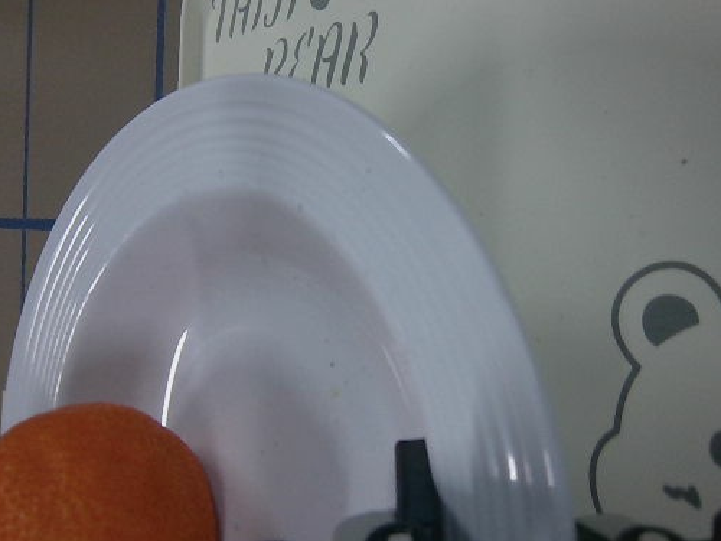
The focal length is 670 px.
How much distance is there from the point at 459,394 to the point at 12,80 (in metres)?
0.633

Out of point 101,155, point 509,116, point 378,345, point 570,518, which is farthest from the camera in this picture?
point 509,116

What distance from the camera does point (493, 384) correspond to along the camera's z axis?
118 millimetres

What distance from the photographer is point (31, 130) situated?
1.921 feet

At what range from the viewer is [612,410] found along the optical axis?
205mm

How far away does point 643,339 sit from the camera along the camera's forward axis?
0.646ft

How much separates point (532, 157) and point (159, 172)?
0.396 feet

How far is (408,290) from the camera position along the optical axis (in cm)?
13.0

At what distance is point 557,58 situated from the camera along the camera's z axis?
21.6cm

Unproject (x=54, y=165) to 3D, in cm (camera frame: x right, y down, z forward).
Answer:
(-24.6, -8.5, 54.7)

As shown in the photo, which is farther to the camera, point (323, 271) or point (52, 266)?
point (52, 266)

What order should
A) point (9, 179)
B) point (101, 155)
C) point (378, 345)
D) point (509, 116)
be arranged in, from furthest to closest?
point (9, 179), point (509, 116), point (101, 155), point (378, 345)

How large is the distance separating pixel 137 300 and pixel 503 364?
0.437ft

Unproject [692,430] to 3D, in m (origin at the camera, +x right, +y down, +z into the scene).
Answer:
(0.095, 0.046, 0.188)

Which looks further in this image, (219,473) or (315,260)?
(219,473)

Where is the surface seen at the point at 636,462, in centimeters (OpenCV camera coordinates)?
(8.3, 5.8, 20.0)

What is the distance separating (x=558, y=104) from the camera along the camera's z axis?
21.6 centimetres

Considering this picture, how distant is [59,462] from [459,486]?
0.107m

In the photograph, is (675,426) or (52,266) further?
(52,266)

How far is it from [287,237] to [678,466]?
13.1cm

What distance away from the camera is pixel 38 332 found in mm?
227

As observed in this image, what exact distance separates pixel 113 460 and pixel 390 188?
10.6 centimetres

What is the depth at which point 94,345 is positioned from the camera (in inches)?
8.63
